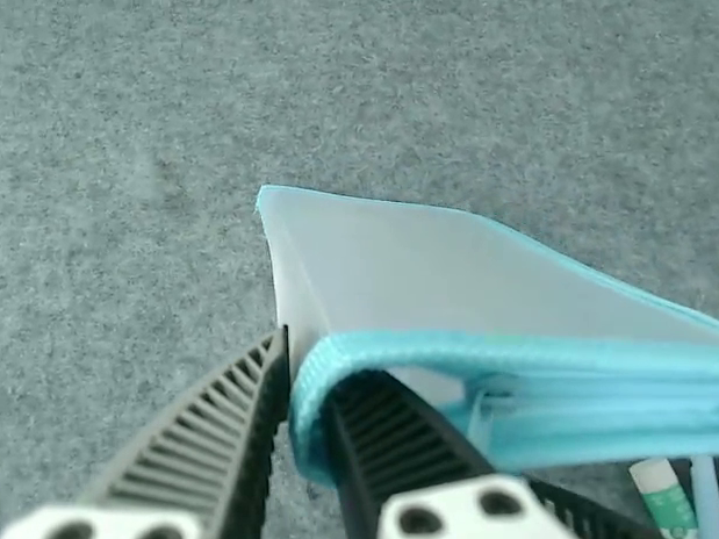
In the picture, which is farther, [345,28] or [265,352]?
[345,28]

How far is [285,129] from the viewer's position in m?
0.328

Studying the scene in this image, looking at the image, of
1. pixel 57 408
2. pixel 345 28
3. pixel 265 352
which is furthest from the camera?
pixel 345 28

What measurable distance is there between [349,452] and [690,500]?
276 mm

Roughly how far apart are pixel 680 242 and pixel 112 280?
351mm

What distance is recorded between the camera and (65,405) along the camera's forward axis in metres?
0.262

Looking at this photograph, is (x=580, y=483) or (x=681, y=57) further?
(x=681, y=57)

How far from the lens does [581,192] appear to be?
0.354 m

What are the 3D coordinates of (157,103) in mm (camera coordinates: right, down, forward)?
(-123, -100, 317)

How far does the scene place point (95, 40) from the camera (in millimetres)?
329

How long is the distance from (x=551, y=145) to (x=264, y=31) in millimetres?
208

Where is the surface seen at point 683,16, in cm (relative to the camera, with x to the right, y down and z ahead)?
(25.2, -19.6, 41.5)

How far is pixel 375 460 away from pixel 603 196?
1.065ft

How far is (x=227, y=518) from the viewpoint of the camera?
7.4cm

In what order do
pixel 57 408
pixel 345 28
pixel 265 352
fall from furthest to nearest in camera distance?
pixel 345 28
pixel 57 408
pixel 265 352

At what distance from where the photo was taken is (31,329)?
0.884 feet

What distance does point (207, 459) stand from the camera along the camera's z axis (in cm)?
8.2

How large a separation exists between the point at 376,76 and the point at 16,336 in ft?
0.872

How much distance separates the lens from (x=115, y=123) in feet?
1.014

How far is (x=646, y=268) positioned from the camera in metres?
0.343

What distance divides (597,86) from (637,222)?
0.352ft

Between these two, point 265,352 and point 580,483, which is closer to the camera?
point 265,352

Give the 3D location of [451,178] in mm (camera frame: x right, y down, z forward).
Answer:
(59, -59, 342)
